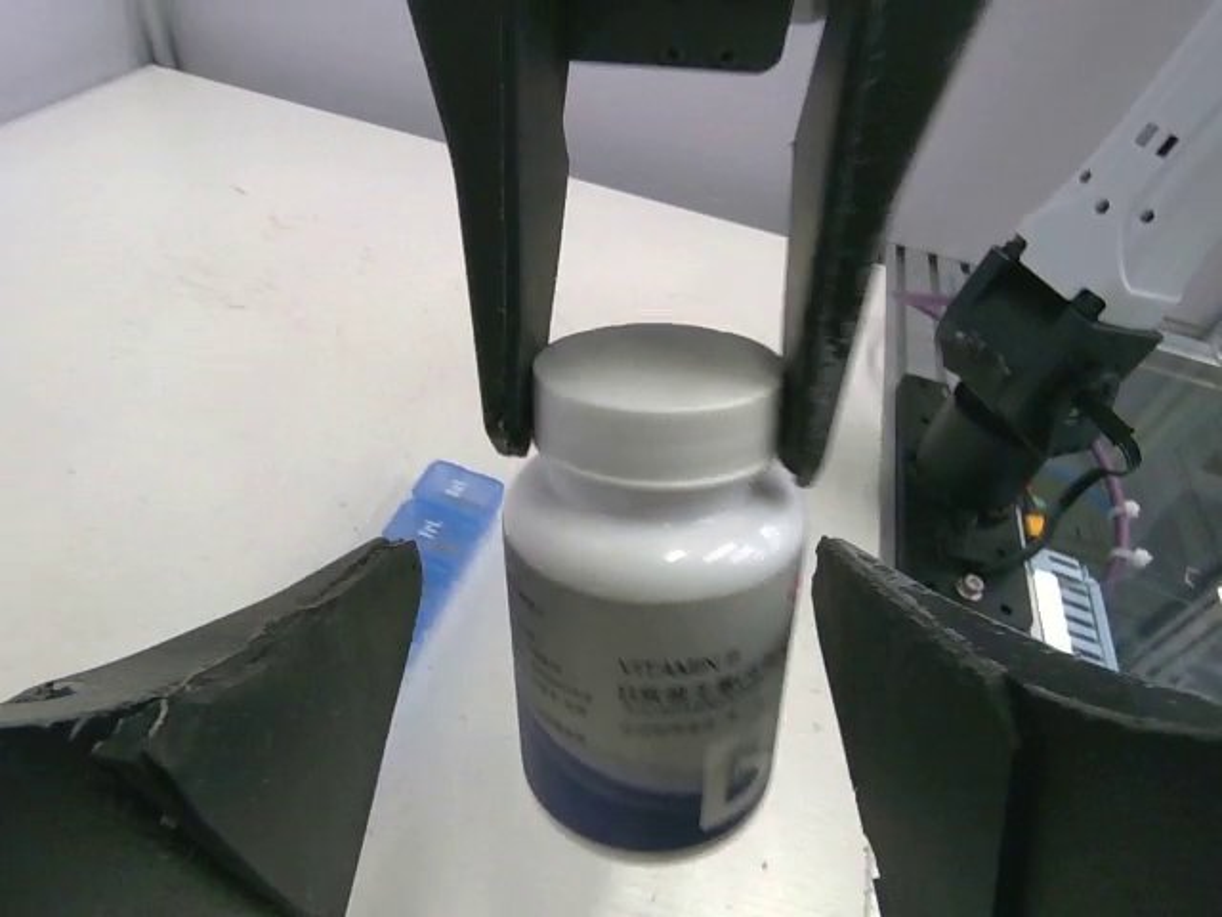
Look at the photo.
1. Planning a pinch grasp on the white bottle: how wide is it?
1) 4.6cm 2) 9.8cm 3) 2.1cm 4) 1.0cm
1
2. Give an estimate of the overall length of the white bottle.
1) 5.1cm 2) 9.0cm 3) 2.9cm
2
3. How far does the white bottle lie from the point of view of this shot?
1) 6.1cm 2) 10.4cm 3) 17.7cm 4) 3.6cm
2
